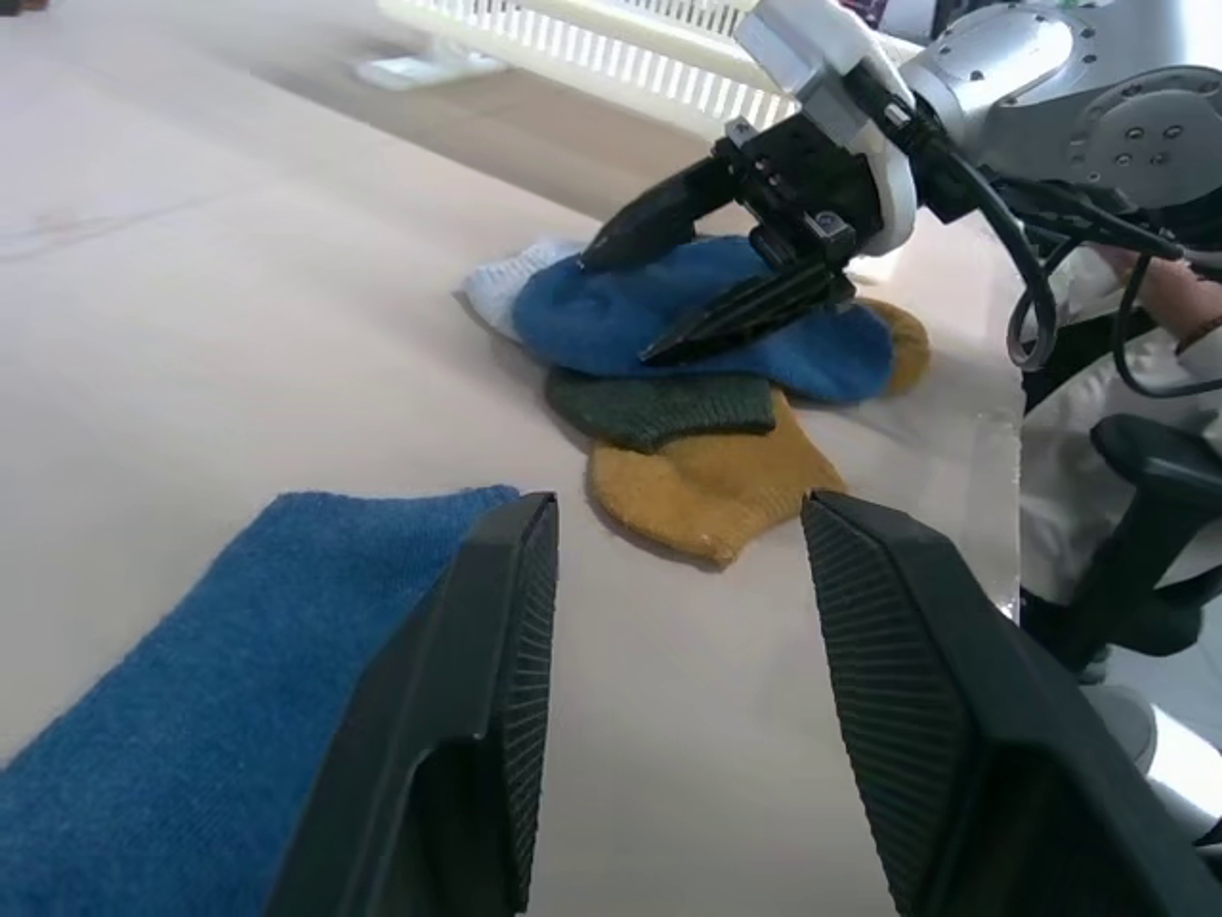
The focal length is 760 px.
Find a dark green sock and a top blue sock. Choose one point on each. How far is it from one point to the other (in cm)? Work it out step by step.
Dark green sock: pixel (661, 405), depth ≈ 27.7 cm
Top blue sock: pixel (608, 316), depth ≈ 29.9 cm
Difference in the image plane ≈ 4.2 cm
Depth difference = 29.9 - 27.7 = 2.2 cm
Total distance = sqrt(difference in the image plane^2 + depth difference^2) = sqrt(4.2^2 + 2.2^2) = 4.7 cm
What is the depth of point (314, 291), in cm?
29.4
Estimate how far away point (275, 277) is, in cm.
29.5
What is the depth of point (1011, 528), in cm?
28.1
